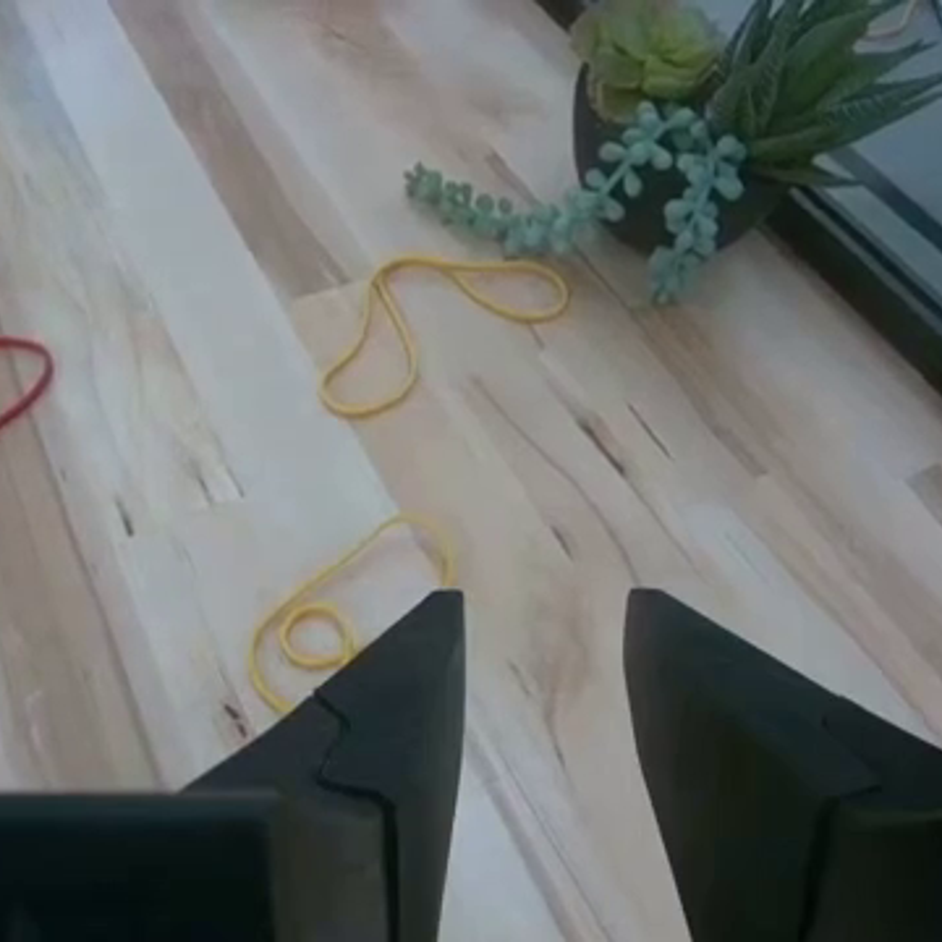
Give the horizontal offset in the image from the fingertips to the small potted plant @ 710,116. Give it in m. 0.078 to the right
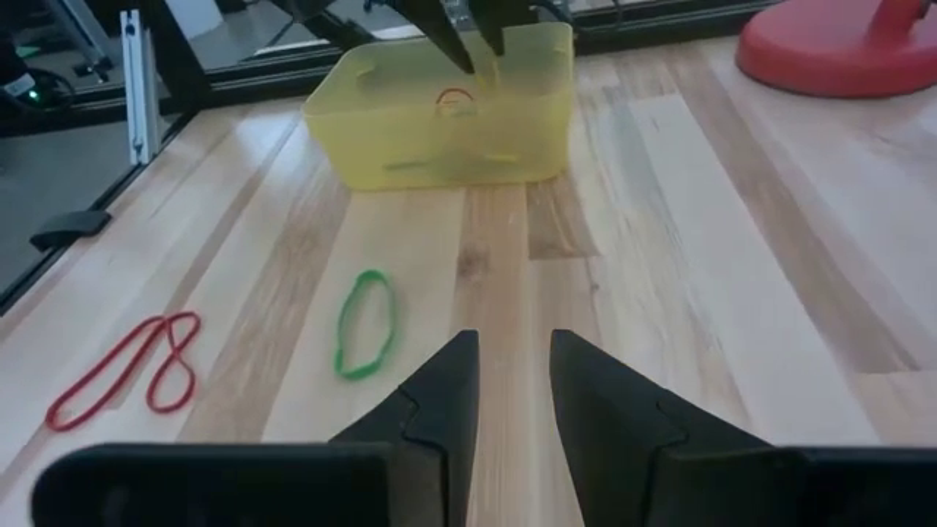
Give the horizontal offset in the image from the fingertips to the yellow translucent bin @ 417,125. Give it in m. 0.046 to the left
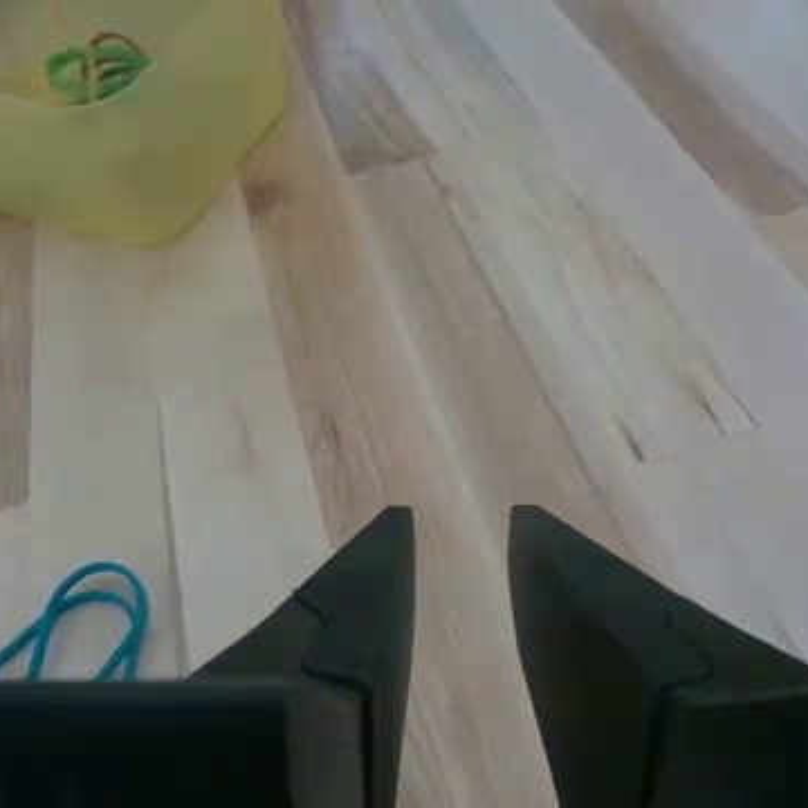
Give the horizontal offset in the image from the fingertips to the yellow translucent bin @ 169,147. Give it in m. 0.097 to the left
